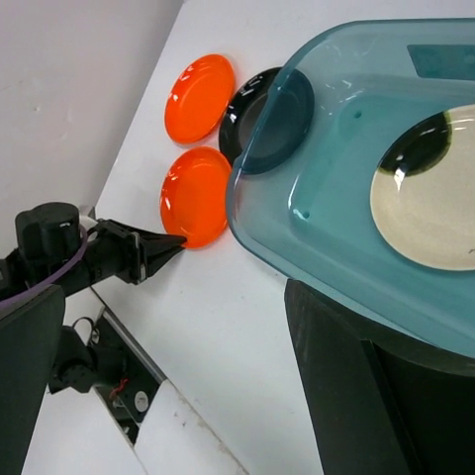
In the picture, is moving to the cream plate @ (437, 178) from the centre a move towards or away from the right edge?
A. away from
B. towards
B. towards
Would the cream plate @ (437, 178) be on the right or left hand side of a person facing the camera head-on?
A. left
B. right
A. left
